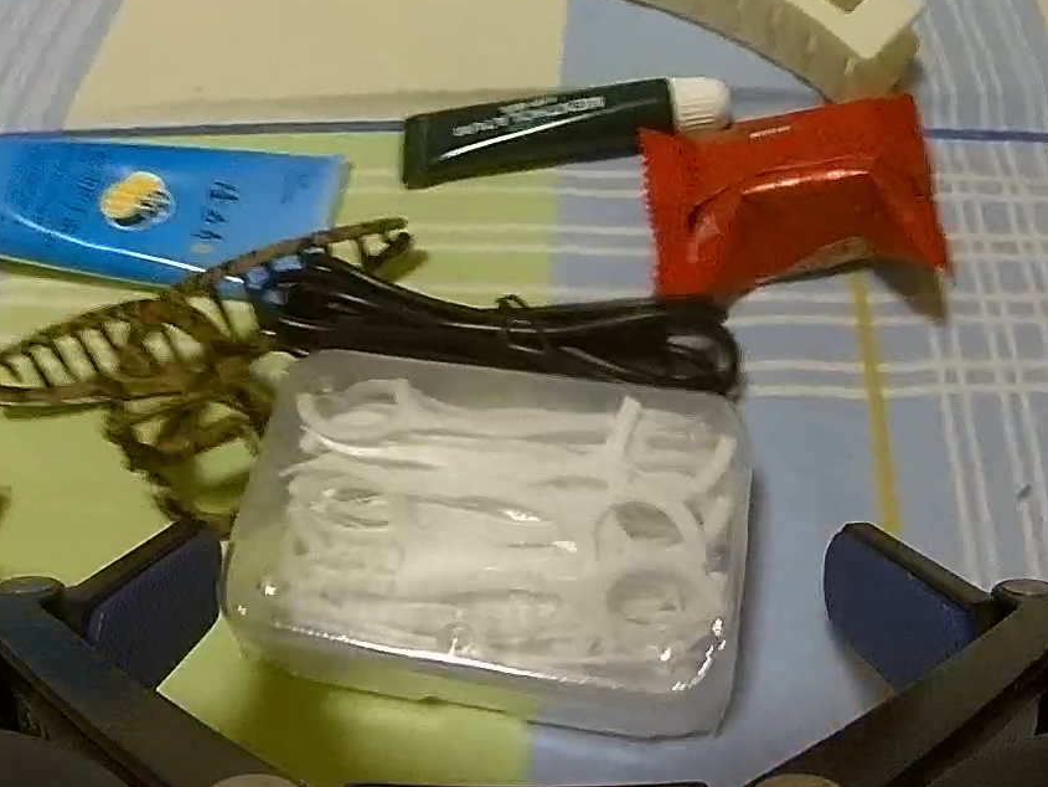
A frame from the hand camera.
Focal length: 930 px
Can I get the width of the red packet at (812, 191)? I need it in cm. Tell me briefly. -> Best guess: 3.5 cm.
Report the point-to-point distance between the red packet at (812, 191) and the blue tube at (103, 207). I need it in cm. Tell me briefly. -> Looks like 16.8 cm.
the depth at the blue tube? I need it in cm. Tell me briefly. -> 21.7 cm from the camera.
